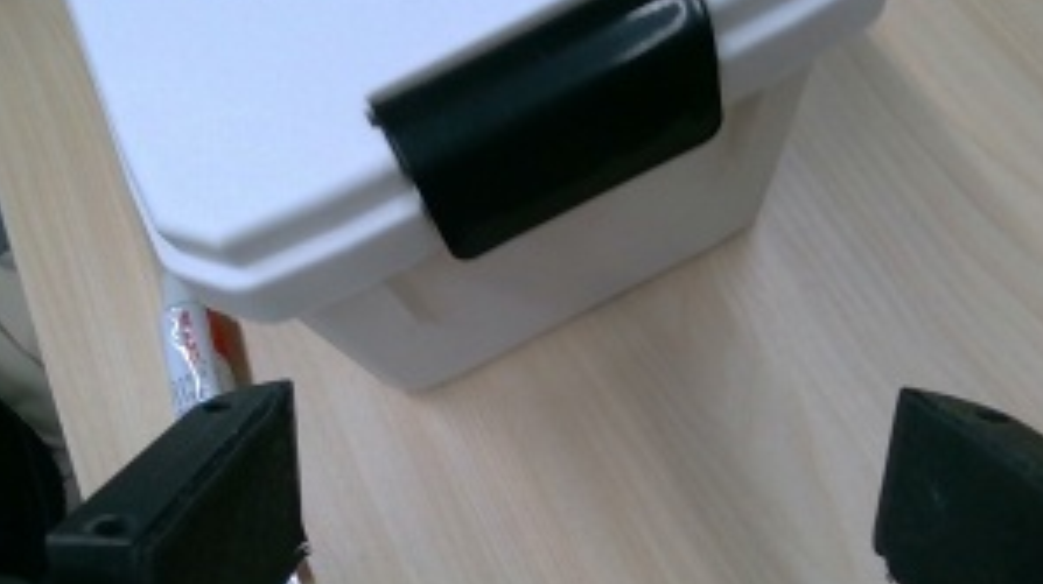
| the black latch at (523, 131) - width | 0.035 meters |
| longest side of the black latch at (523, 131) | 0.065 meters |
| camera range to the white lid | 0.163 meters |
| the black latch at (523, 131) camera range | 0.151 meters |
